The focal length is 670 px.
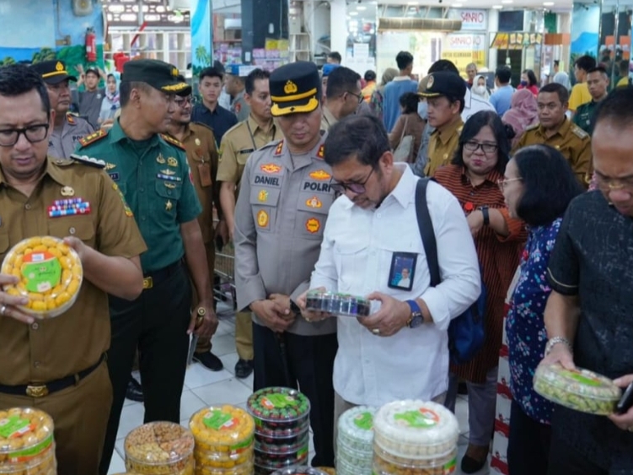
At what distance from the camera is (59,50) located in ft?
39.1

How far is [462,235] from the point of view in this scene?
2.13 meters

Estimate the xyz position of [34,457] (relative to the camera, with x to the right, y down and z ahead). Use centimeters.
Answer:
(-63, 49, 150)

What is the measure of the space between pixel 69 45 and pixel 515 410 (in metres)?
11.7

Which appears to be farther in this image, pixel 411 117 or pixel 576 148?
pixel 411 117

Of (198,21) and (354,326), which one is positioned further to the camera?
(198,21)

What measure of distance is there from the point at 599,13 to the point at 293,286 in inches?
429

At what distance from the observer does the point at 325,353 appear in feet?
8.39

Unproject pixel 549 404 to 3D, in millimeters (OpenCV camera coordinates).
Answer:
(727, 520, 2138)

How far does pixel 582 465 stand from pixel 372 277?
77 centimetres

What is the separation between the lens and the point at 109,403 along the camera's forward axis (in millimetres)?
2020

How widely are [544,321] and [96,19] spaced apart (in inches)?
477

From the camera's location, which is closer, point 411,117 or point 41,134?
point 41,134

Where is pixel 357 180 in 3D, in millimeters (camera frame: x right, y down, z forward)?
(124, -173, 2036)

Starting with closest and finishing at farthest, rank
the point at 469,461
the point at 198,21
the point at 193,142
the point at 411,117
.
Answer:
the point at 469,461 < the point at 193,142 < the point at 411,117 < the point at 198,21

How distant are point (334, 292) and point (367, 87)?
34.1 ft

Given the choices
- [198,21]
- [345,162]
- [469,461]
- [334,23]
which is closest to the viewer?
[345,162]

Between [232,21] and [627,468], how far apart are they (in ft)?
24.0

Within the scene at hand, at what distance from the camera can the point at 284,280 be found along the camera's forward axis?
8.43 ft

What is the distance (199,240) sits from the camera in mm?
2908

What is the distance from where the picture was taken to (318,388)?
102 inches

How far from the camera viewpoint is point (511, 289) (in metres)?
2.43

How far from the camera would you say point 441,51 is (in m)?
19.8
